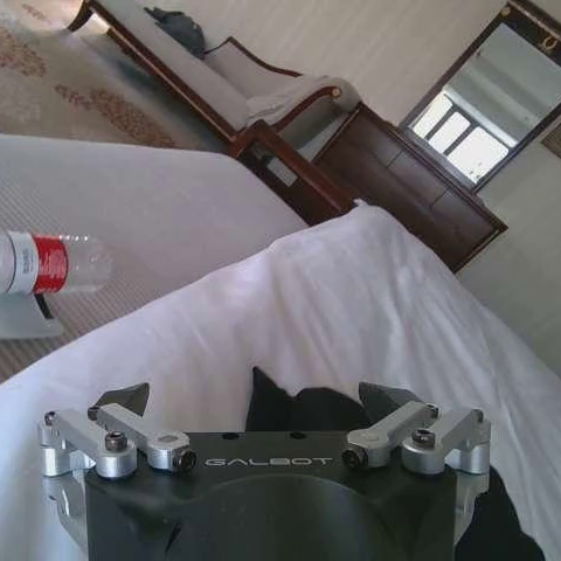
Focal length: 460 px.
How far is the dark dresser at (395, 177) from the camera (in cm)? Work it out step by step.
True size: about 114.4 cm
Edges: (338, 132), (483, 248)
Apparent size = sqrt((483 - 338)^2 + (248 - 132)^2) = 186 px
Depth = focal length * true size / apparent size = 460 * 114.4 / 186 = 282.9 cm
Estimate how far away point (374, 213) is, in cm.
140.0
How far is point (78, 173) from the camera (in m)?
0.79
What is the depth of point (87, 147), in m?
0.90
